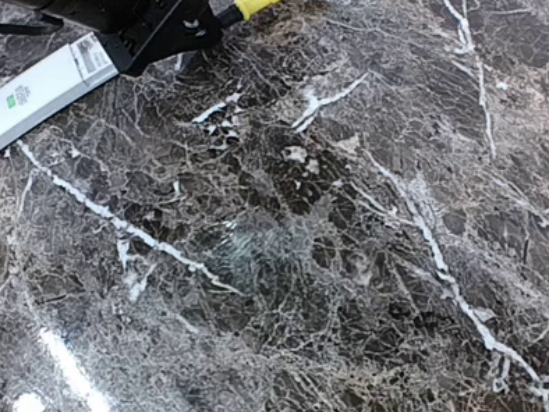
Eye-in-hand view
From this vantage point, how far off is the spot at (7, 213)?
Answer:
33.1 cm
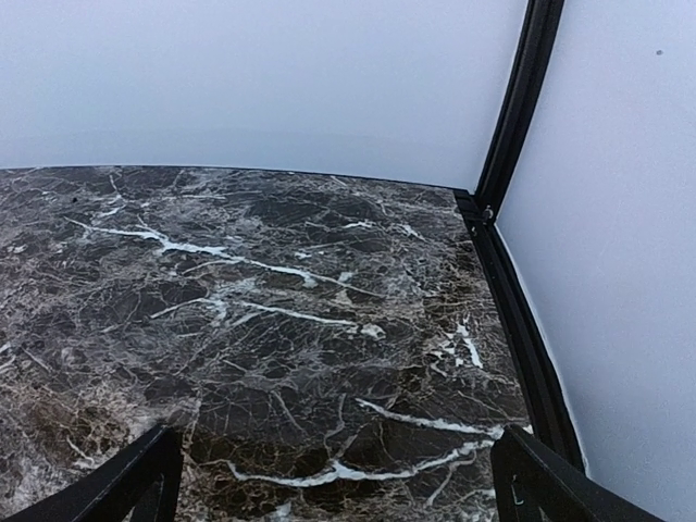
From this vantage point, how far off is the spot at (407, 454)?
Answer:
19.1 cm
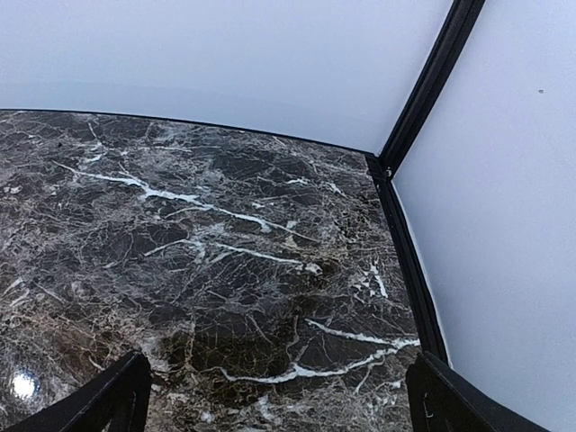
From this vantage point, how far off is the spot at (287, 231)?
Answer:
31.9 cm
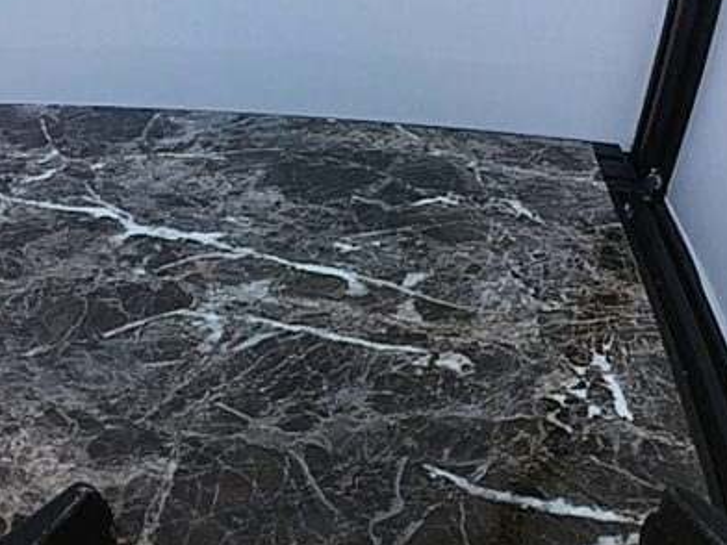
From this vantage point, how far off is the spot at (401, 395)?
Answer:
26.1 cm
